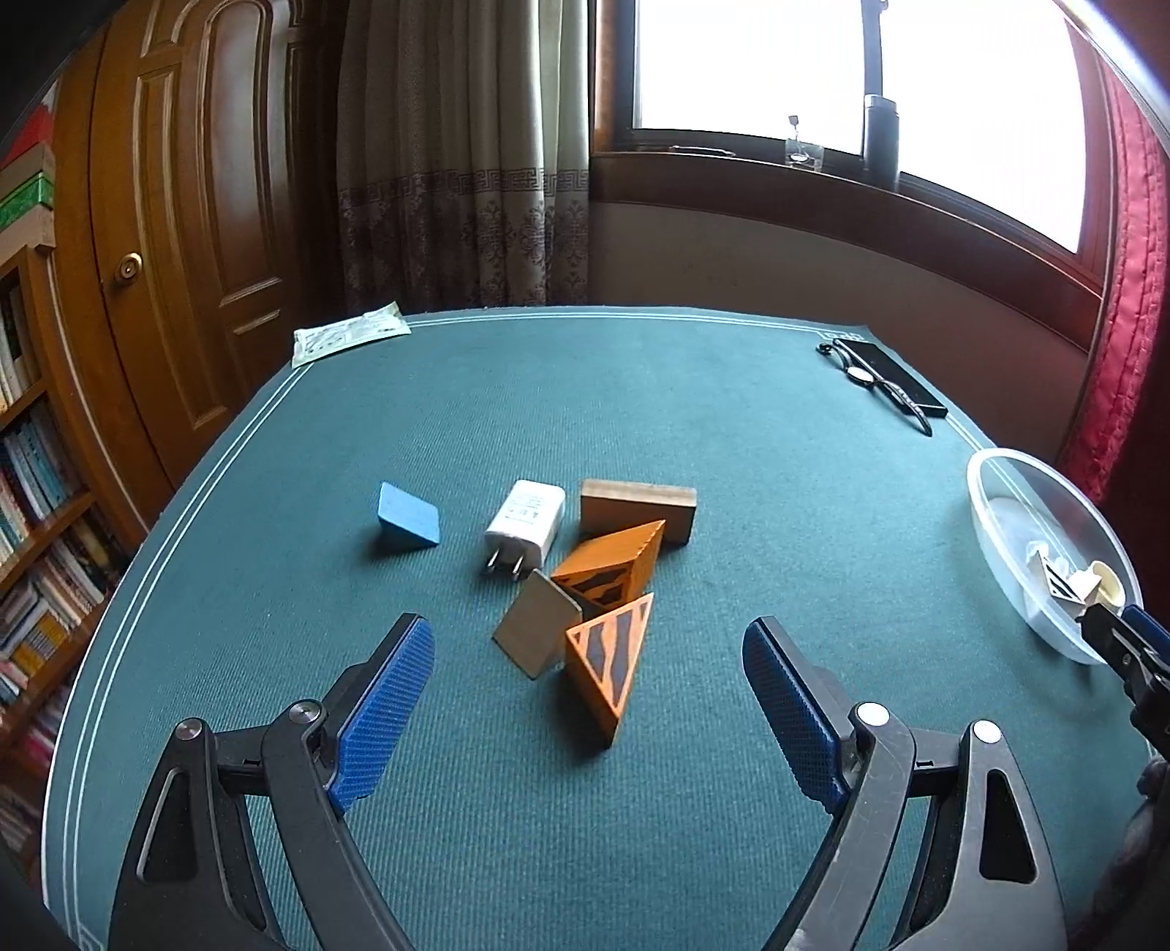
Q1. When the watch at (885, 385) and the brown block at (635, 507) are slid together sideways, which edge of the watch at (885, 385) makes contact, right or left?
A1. Left

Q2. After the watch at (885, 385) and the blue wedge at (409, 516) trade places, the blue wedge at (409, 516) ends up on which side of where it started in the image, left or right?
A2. Right

